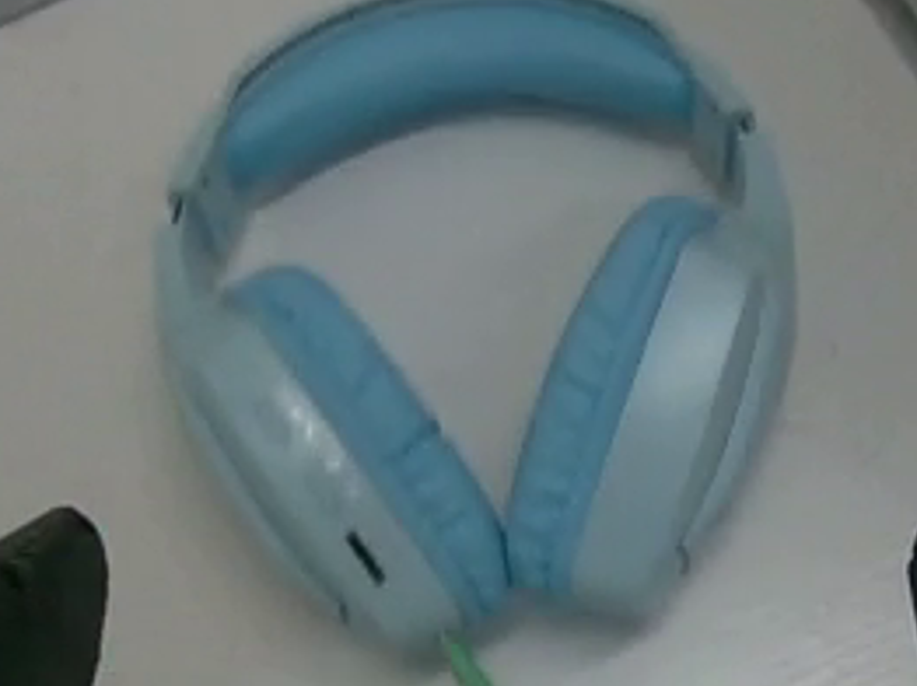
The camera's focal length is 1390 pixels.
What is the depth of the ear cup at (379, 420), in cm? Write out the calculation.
Physical size ≈ 10.4 cm
Endpoints: (265, 270), (507, 588)
Size in pixels = sqrt((507 - 265)^2 + (588 - 270)^2) = 400 px
Depth = focal length * physical size / size in pixels = 1390 * 10.4 / 400 = 36.1 cm
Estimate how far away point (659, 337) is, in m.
0.34
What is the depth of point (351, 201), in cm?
46.0
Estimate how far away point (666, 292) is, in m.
0.35
